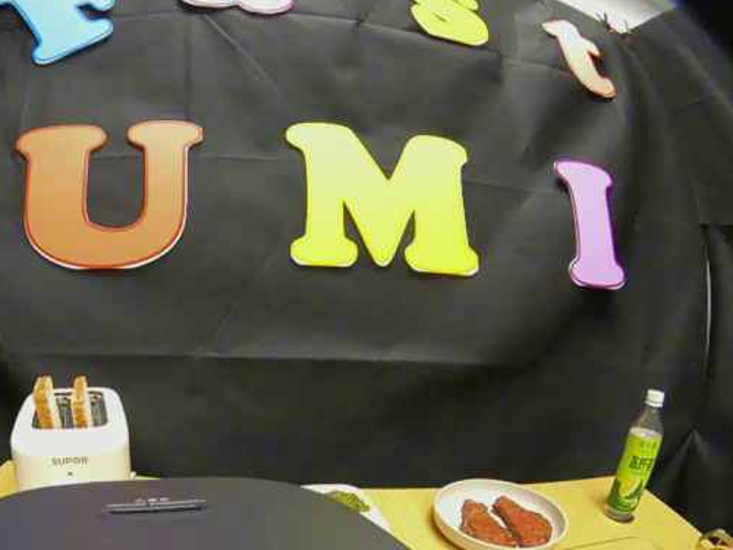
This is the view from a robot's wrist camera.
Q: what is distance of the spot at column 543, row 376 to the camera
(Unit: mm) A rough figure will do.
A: It's 904mm away.
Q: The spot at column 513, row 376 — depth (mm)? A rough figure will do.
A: 884mm.
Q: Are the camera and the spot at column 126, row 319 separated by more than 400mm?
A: yep
